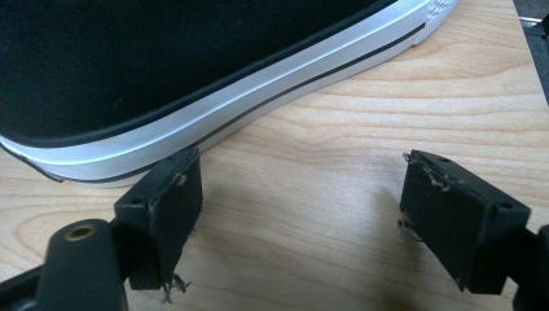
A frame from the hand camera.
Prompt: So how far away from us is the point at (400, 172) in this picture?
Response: Around 4.4 in

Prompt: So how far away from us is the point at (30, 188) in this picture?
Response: Around 4.3 in

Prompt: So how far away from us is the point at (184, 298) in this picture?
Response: Around 3.6 in

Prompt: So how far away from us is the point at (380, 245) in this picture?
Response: Around 3.9 in

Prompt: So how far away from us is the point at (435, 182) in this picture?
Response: Around 2.9 in

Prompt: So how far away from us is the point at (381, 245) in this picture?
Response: Around 3.9 in

